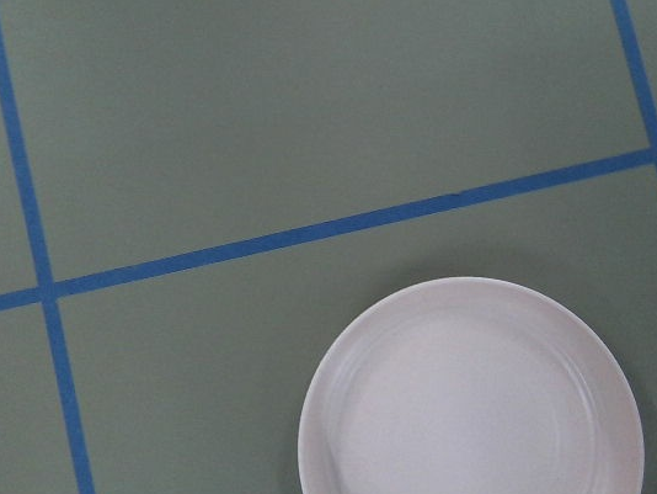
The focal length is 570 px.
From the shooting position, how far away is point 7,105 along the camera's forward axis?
15.25 inches

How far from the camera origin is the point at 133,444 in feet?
1.217

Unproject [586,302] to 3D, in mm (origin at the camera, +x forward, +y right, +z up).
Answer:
(350, 161, -35)

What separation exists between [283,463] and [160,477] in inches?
3.16

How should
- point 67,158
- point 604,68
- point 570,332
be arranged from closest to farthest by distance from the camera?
point 570,332
point 604,68
point 67,158

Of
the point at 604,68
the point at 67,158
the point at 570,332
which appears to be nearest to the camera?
the point at 570,332

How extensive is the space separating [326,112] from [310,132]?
0.64 inches

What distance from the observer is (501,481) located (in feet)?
1.132

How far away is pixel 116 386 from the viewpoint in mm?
374

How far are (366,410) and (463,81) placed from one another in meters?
0.216

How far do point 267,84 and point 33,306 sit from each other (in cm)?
21.0

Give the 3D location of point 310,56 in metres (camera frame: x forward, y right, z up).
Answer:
(0.371, -0.011, 0.123)

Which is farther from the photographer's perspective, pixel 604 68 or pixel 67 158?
pixel 67 158

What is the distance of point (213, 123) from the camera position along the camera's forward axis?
375 millimetres

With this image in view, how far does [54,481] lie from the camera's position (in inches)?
14.74

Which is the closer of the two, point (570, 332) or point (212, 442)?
point (570, 332)

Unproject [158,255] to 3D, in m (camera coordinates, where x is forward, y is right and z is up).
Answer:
(0.375, -0.110, -0.006)

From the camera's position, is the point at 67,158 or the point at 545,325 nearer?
the point at 545,325

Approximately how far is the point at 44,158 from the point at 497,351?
31.7 centimetres

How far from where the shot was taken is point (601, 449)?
13.25 inches

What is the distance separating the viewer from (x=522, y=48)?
0.360 meters

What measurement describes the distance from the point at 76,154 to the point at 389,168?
0.671 ft

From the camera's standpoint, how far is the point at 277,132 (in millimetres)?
371
